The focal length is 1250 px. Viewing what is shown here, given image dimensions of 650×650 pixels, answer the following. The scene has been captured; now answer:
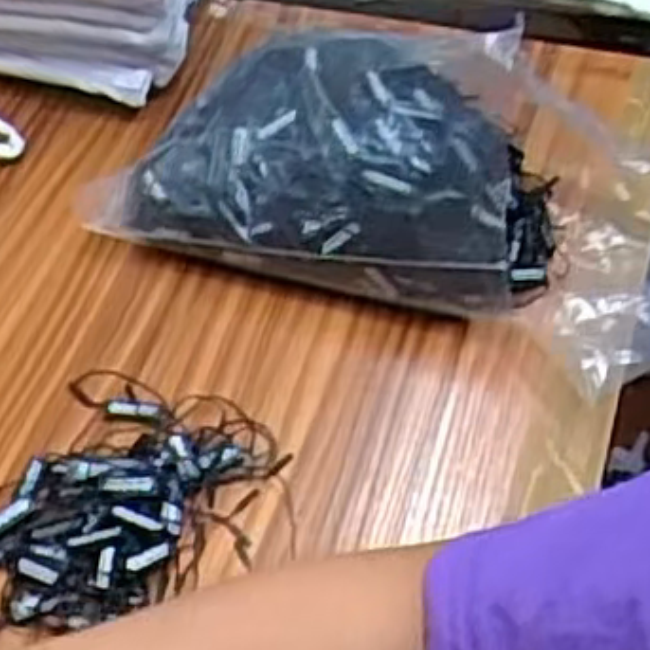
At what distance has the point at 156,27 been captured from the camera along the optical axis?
70.4cm

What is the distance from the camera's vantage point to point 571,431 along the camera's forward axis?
1.885ft

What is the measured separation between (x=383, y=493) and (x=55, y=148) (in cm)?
30.0

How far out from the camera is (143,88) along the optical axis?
725mm

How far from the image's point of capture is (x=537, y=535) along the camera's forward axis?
1.252 ft

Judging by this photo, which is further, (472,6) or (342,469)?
(472,6)

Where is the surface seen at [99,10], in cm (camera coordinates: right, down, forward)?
(-12.6, -17.6, 68.9)

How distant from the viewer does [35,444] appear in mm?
586

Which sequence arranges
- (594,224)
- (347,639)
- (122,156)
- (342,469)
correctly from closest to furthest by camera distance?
(347,639) < (342,469) < (594,224) < (122,156)

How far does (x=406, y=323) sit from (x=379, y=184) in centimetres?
7.4

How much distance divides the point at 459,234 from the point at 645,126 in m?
0.168

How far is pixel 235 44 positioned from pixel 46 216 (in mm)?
177

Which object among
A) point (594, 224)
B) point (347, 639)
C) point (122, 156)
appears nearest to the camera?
point (347, 639)

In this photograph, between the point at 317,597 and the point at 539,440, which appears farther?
the point at 539,440

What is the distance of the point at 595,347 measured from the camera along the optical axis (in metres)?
0.565

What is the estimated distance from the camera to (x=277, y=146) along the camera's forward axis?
622mm

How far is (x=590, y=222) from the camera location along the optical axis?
2.138 ft

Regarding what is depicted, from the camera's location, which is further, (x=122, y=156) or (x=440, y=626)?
(x=122, y=156)

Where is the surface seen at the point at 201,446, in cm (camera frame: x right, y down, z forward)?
(-5.7, 5.6, 57.7)

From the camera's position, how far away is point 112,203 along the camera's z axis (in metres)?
0.654

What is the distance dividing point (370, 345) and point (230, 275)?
83mm

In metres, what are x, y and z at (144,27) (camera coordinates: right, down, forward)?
(-0.102, -0.169, 0.701)

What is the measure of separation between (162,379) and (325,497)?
0.344 feet
